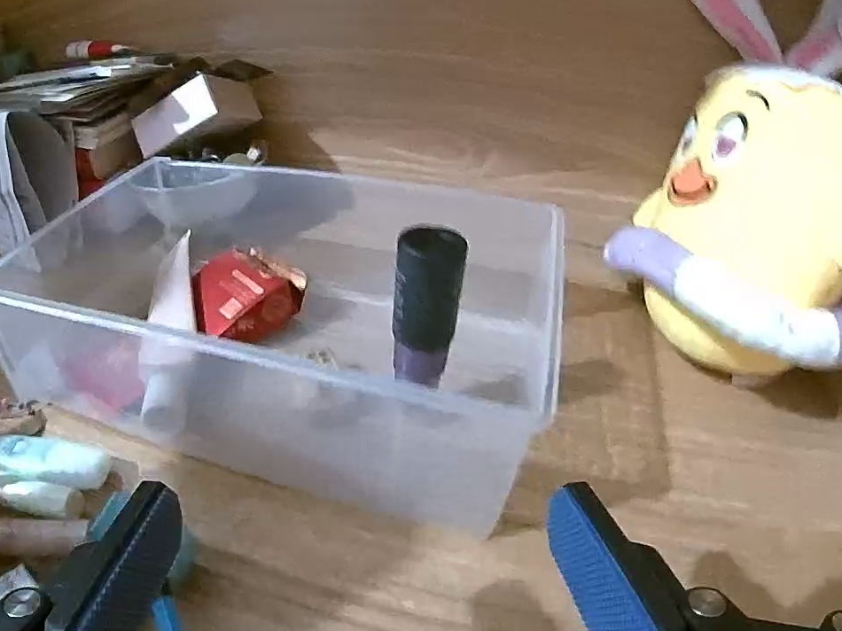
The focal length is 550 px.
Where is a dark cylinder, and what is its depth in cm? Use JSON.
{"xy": [427, 314], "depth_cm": 20.4}
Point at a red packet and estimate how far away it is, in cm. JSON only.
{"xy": [245, 297], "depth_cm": 28.7}
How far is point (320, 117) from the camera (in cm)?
39.7
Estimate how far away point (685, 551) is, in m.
0.189
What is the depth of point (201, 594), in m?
0.184
